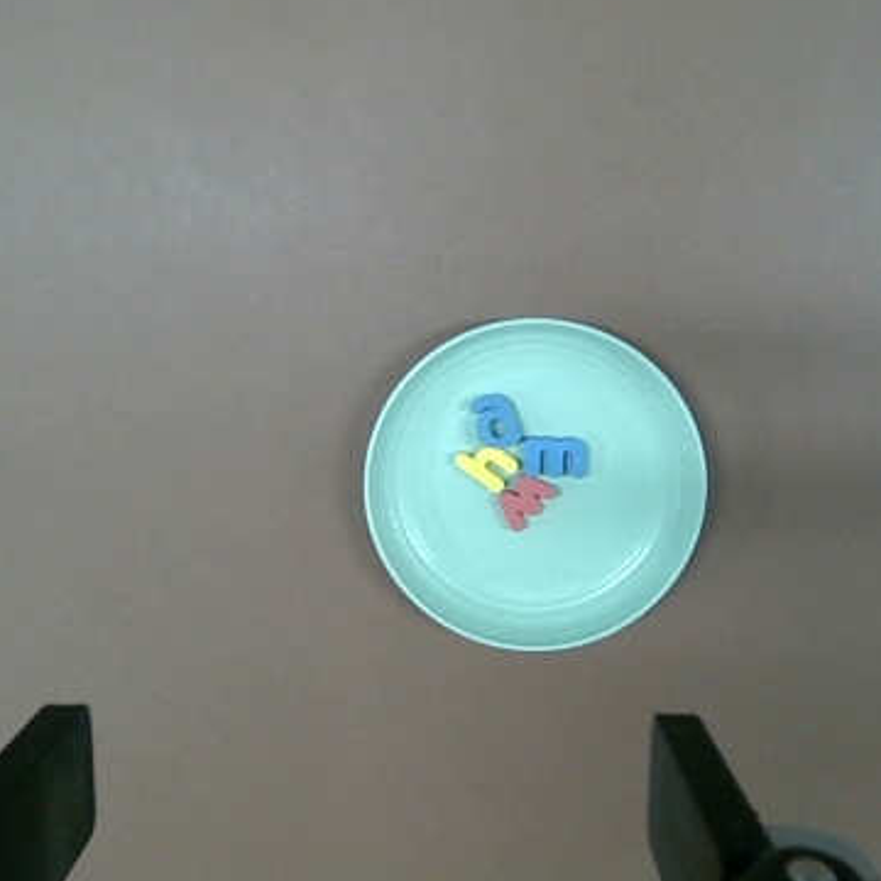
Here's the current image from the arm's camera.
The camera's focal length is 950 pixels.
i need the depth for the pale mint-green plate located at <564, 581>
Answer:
approximately 58.6 cm
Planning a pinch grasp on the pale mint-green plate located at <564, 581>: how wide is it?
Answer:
approximately 20.0 cm
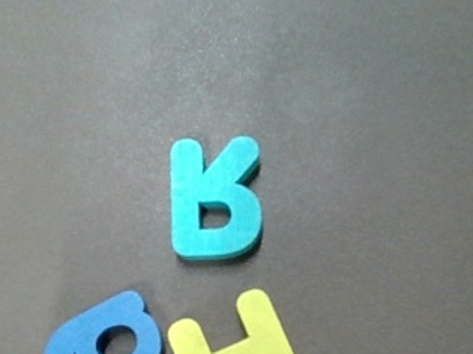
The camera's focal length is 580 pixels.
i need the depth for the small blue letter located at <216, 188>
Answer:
approximately 16.3 cm
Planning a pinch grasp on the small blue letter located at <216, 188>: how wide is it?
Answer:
approximately 2.4 cm
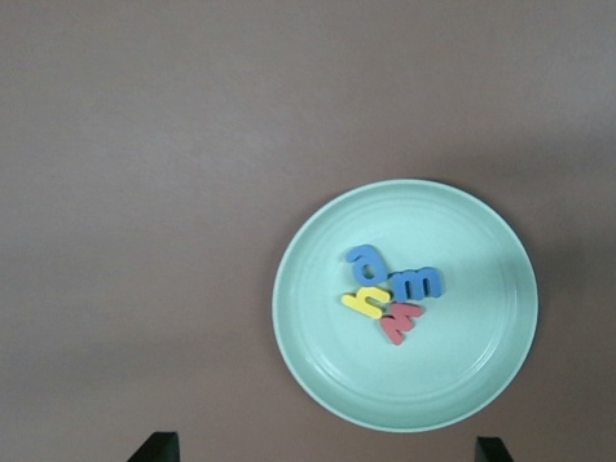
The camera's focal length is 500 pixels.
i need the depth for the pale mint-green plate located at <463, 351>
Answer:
approximately 40.7 cm
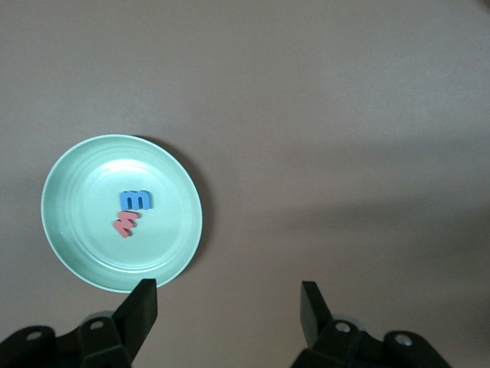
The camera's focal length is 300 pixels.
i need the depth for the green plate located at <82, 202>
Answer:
approximately 38.3 cm
